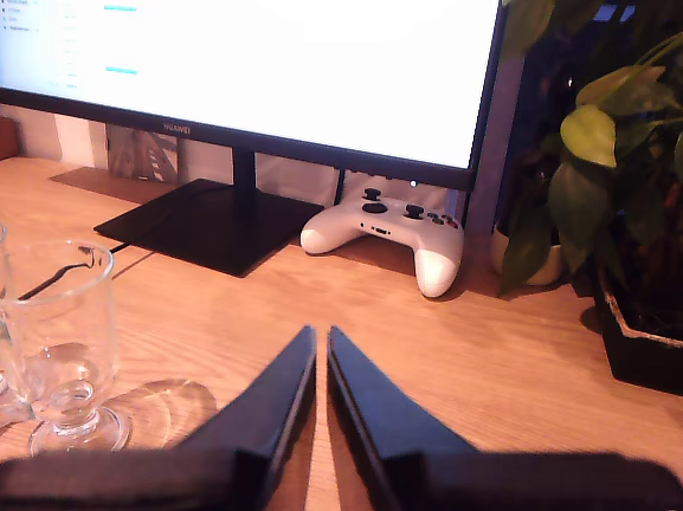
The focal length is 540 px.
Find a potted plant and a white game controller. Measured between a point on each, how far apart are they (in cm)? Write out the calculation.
Potted plant: pixel (600, 144), depth ≈ 34.3 cm
White game controller: pixel (393, 233), depth ≈ 48.9 cm
Offset across the image ≈ 12.3 cm
Depth offset = 48.9 - 34.3 = 14.6 cm
Straight-line distance = √(offset across the image² + depth offset²) = √(12.3² + 14.6²) = 19.1 cm
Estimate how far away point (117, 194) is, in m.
0.659
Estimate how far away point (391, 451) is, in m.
0.076
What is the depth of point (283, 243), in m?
0.543
